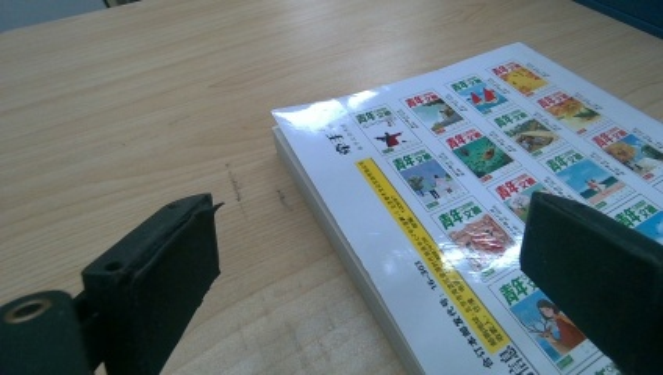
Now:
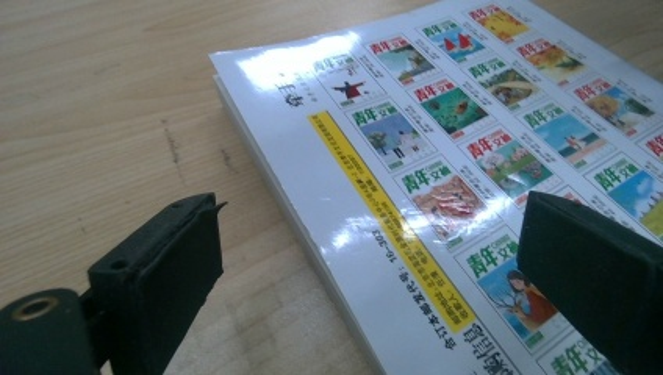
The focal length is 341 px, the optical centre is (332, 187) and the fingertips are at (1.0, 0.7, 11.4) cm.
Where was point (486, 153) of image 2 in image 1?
[513, 195]
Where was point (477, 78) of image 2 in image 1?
[502, 128]
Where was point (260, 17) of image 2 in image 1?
[306, 75]
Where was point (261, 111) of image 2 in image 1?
[316, 158]
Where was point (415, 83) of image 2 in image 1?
[446, 133]
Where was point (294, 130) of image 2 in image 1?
[344, 174]
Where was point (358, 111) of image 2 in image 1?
[398, 158]
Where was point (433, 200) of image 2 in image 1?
[467, 236]
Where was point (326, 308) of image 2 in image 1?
[373, 331]
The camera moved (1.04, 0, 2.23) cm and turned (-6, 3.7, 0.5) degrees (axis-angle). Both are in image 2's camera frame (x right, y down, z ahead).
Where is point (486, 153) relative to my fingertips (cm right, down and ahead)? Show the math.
In image 1: (513, 195)
Lens distortion: small
With the camera's turn undone = (513, 195) rotated by (6, -3.7, -0.5) degrees = (486, 158)
Shift in y = 158 - 153 = 5 px, too small to triangulate
Depth by eye ≈ 13.8 cm
Right of the camera = (x - centre x) · depth / focal length = (486 - 332) · 13.8 / 341 = 6.2 cm
Down from the camera = (y - centre y) · depth / focal length = (153 - 187) · 13.8 / 341 = -1.4 cm
From the fingertips = (right, down, depth) - fingertips = (6.2, -1.4, 13.8) - (1.0, 0.7, 11.4) = (5.2, -2.1, 2.4) cm
Between the fingers? no
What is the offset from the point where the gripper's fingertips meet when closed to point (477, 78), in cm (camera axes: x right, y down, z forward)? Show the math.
In image 1: (502, 128)
Lens distortion: small
With the camera's turn undone = (502, 128) rotated by (6, -3.7, -0.5) degrees = (478, 91)
Shift in y = 91 - 78 = 13 px
Pixels from centre = 91 - 187 = -96 px
Depth = (focal length · move down - pixels from centre · move ahead) / shift = (341 · 0 - (-96) · 2.23) / 13 = (0 - (-214.08)) / 13 = 214.08 / 13 = 16.5 cm
Right of the camera = (x - centre x) · depth / focal length = (477 - 332) · 16.5 / 341 = 7.0 cm
Down from the camera = (y - centre y) · depth / focal length = (78 - 187) · 16.5 / 341 = -5.3 cm
From the fingertips = (right, down, depth) - fingertips = (7.0, -5.3, 16.5) - (1.0, 0.7, 11.4) = (6.0, -6.0, 5.1) cm
Between the fingers? no
